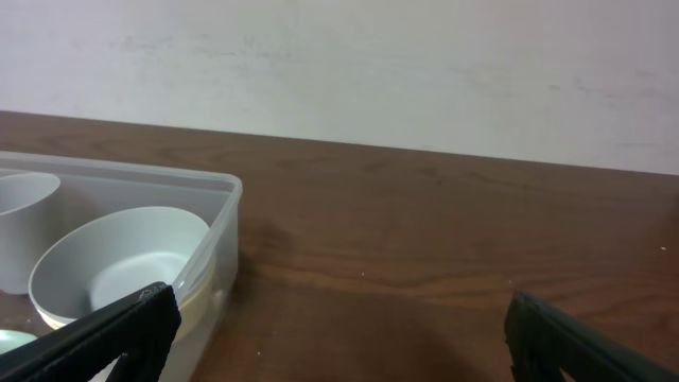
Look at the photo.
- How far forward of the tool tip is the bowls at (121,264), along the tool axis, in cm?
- Approx. 16.8 cm.
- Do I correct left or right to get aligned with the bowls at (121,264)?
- Left.
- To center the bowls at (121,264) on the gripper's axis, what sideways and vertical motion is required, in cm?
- 18.6 cm to the left, 11.0 cm down.
